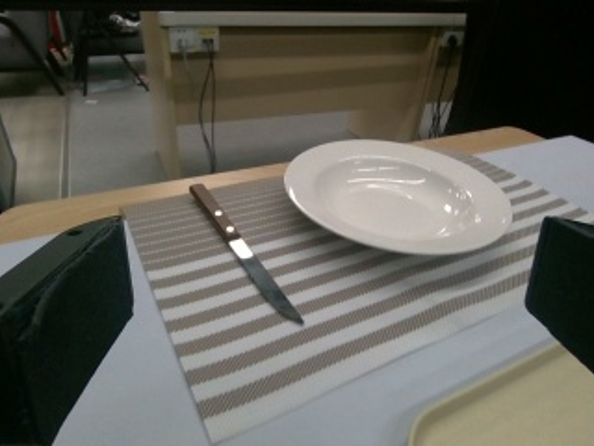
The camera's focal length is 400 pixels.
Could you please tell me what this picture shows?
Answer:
The picture shows a white plate and a knife with a brown handle on a striped placemat, seen between the dark jaws of a gripper.
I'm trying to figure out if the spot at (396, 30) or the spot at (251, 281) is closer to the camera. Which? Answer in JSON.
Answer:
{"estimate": "spot at (251, 281)"}
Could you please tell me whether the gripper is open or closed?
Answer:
The gripper is open.
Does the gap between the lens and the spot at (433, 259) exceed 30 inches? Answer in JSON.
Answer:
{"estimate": false}
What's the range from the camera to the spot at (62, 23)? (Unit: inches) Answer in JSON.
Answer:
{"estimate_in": 127.6}
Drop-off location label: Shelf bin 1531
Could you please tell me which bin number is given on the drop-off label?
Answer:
Shelf bin 1531
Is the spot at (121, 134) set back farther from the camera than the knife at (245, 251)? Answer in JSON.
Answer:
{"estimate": true}
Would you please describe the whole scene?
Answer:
A shiny white plate and a knife with a brown handle rest on a grey-brown and white striped placemat on a table. Two dark gripper jaws appear at the left and right edges, and part of a cream-coloured tray-like object is at the lower right. In the background there is a wooden desk or panel with power sockets and hanging cables.
